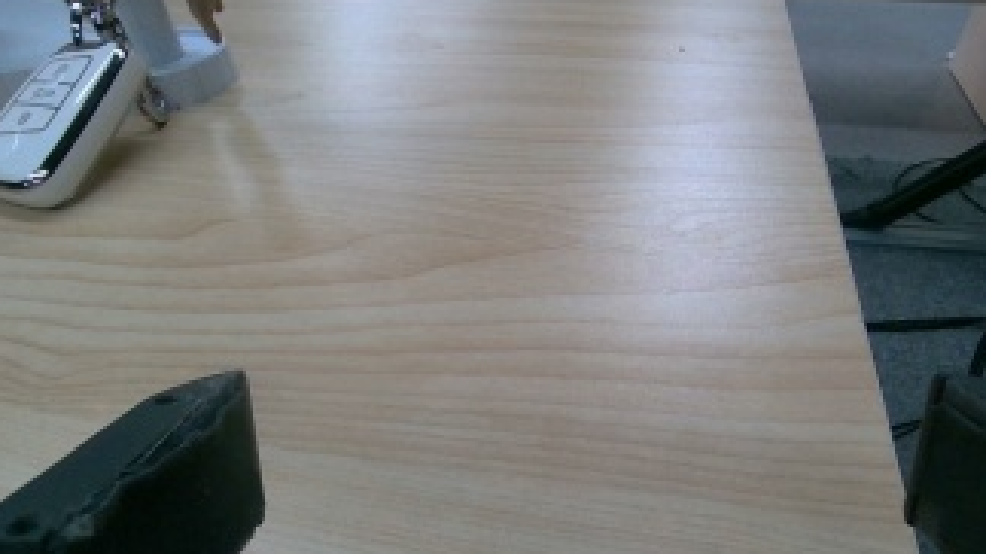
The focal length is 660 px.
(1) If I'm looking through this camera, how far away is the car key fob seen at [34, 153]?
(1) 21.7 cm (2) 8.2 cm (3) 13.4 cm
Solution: 1
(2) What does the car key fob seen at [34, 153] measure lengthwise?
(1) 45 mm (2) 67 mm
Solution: 2
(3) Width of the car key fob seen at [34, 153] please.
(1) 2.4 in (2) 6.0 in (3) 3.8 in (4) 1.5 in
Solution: 4
